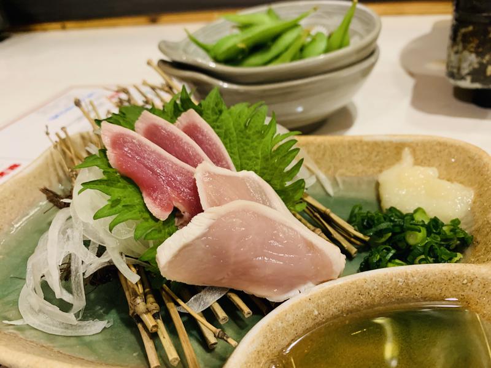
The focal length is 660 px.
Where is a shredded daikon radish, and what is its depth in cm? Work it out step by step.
Pixel: (78, 260)
Edge pixels: (43, 330), (100, 172)
Apparent size = √((100 − 43)² + (330 − 172)²) = 168 px
Actual size ≈ 6.0 cm
Depth = focal length × actual size / apparent size = 660 × 6.0 / 168 = 23.6 cm
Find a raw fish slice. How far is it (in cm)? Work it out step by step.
Pixel: (248, 251)
Edge pixels: (160, 246), (344, 259)
Apparent size = √((344 − 160)² + (259 − 246)²) = 184 px
Actual size ≈ 6.3 cm
Depth = focal length × actual size / apparent size = 660 × 6.3 / 184 = 22.6 cm
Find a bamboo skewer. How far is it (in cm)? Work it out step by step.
Pixel: (202, 321)
Edge pixels: (162, 287), (235, 346)
Apparent size = √((235 − 162)² + (346 − 287)²) = 94 px
Actual size ≈ 3.0 cm
Depth = focal length × actual size / apparent size = 660 × 3.0 / 94 = 21.1 cm
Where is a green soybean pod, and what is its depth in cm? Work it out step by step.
Pixel: (253, 38)
Edge pixels: (214, 57), (315, 9)
Apparent size = √((315 − 214)² + (57 − 9)²) = 112 px
Actual size ≈ 5.6 cm
Depth = focal length × actual size / apparent size = 660 × 5.6 / 112 = 33.0 cm
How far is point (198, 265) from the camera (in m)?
0.22
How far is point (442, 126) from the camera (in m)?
0.33
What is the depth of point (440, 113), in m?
0.34
